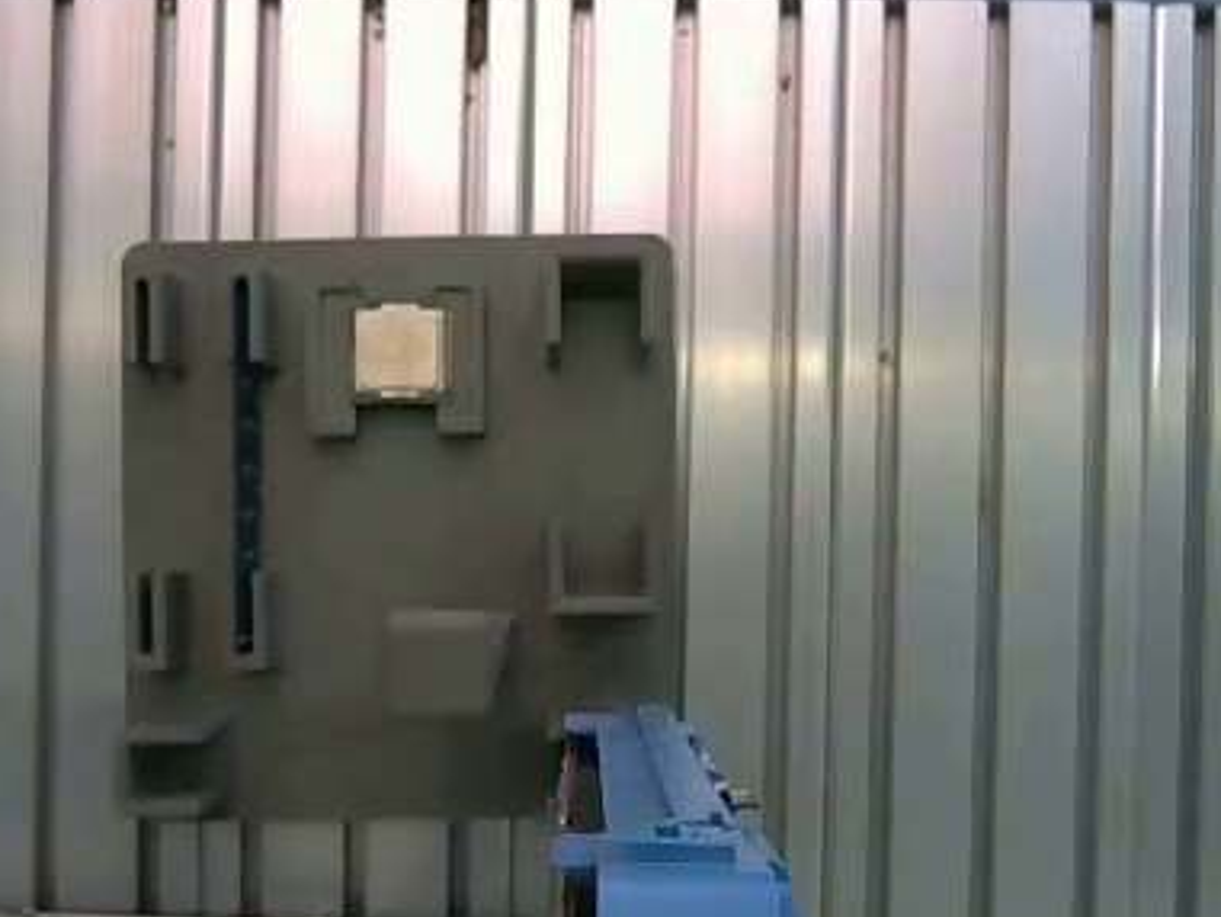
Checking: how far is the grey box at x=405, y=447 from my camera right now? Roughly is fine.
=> About 47 centimeters from the camera.
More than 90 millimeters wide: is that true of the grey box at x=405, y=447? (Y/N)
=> Y
